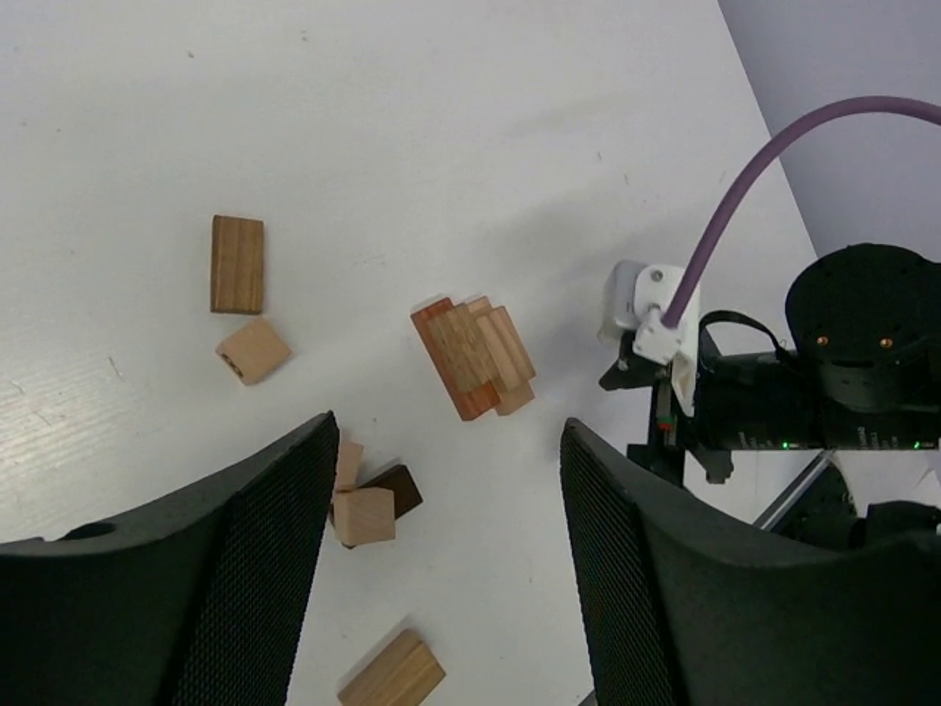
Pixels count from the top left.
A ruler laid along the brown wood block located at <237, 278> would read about 2.4 inches.
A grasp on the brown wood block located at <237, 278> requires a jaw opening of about 1.2 inches.
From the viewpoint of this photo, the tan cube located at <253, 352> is 13.5 inches away.
